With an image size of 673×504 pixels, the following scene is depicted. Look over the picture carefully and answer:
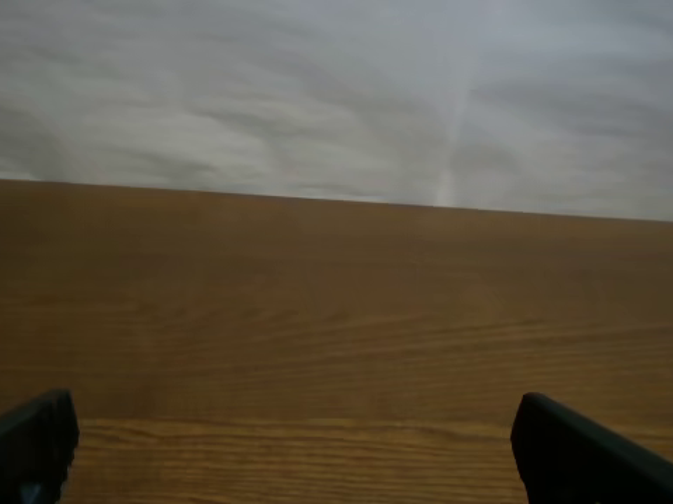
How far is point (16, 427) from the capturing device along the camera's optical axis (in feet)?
0.242

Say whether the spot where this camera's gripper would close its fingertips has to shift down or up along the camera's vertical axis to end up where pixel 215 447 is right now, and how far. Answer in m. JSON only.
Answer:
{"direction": "down", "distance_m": 0.088}

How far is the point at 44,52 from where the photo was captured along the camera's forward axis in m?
0.497

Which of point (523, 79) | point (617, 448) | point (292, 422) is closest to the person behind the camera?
point (617, 448)

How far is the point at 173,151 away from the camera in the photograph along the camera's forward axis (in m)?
0.582

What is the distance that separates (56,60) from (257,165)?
10.64 inches

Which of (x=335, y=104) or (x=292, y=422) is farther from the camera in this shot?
(x=335, y=104)

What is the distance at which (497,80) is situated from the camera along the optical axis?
1.945 ft

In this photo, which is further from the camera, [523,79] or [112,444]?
[523,79]

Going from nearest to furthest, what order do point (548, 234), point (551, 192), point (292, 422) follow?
1. point (292, 422)
2. point (548, 234)
3. point (551, 192)

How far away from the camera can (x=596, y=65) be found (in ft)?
1.958

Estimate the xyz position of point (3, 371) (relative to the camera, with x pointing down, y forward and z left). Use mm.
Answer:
(87, 301, 239)

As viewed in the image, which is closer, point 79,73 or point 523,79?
point 79,73

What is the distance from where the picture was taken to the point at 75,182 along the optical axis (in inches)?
22.93

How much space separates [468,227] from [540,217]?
135 mm

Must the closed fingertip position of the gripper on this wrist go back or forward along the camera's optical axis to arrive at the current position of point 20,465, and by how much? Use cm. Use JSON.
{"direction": "back", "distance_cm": 2.1}

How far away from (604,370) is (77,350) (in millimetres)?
434

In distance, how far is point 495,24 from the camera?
55.5 cm

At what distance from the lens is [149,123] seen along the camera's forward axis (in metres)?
0.559

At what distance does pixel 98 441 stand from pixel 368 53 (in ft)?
1.622

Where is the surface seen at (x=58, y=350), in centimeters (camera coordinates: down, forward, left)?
(7.6, 32.7, 21.4)

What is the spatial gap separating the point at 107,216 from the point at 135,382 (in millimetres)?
279

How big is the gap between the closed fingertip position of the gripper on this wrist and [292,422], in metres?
0.229

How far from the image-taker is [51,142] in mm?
549

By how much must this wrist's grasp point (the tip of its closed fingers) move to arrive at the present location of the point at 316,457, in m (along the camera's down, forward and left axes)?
(0.095, 0.193, 0.003)

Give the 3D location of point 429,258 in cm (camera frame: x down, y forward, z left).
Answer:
(0.7, 53.7, -10.5)

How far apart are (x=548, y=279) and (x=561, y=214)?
0.726 feet
